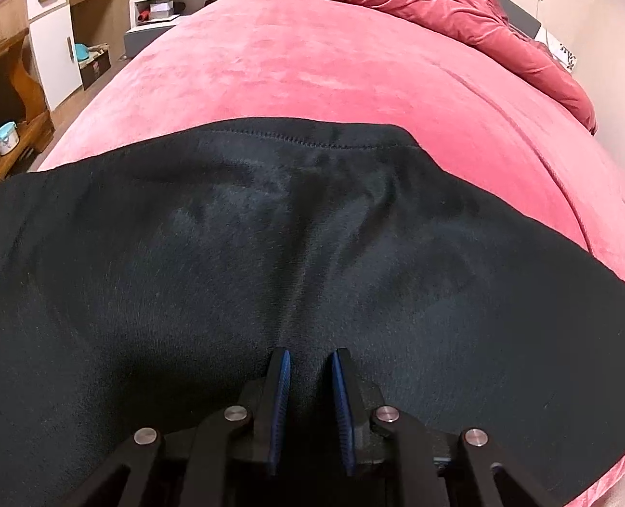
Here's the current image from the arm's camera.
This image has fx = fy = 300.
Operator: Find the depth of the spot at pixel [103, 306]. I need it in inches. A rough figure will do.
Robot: 4 inches.
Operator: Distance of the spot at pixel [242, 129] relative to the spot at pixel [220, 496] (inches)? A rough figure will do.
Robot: 8 inches.
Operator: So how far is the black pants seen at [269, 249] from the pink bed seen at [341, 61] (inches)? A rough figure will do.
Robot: 13 inches.
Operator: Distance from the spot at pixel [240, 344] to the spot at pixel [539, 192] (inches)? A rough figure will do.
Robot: 14 inches.
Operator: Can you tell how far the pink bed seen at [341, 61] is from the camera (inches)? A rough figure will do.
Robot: 13 inches.
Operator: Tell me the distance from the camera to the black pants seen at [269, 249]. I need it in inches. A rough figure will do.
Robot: 6 inches.
